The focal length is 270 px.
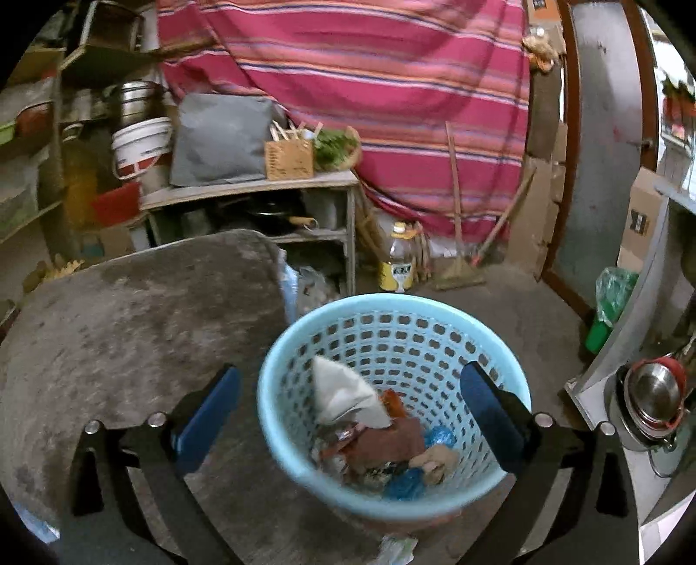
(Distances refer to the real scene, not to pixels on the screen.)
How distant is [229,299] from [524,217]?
1595mm

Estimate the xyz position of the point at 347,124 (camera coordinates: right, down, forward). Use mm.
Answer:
(-6, -692, 1005)

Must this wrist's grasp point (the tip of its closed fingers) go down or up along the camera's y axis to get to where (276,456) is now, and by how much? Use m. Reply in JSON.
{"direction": "down", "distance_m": 0.087}

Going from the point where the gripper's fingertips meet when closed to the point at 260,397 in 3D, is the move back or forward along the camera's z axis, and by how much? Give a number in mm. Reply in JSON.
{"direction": "forward", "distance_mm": 69}

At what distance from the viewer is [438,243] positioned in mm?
1354

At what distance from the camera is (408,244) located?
3.645ft

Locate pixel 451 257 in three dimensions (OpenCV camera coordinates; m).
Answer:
(0.551, -0.153, 1.369)

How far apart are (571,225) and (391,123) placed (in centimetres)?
108.0

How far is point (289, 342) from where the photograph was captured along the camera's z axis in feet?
0.851

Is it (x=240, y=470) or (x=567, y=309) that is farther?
(x=567, y=309)

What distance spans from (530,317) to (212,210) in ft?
4.812

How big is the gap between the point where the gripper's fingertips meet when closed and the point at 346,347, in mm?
212

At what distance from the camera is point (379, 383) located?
383mm

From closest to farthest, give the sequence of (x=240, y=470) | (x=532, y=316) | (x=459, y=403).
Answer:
(x=240, y=470), (x=459, y=403), (x=532, y=316)

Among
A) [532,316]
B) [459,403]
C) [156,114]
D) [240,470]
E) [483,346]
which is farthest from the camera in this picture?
[532,316]

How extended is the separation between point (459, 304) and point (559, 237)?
0.747 meters

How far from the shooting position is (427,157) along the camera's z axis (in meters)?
1.127

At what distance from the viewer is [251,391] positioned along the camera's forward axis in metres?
0.211

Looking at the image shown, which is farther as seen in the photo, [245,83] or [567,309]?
[567,309]

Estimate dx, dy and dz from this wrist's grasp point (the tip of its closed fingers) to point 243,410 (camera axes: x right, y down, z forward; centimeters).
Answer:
(-8.9, 6.7, 6.4)

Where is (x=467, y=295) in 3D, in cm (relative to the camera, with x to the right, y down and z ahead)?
(57.2, 4.8, 120.3)

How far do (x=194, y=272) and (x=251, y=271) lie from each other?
10.6cm

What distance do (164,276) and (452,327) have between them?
1.501 feet

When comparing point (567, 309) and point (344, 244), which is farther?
point (567, 309)

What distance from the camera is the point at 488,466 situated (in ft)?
0.538

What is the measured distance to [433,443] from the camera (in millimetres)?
294

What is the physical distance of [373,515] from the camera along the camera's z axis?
12.2 cm
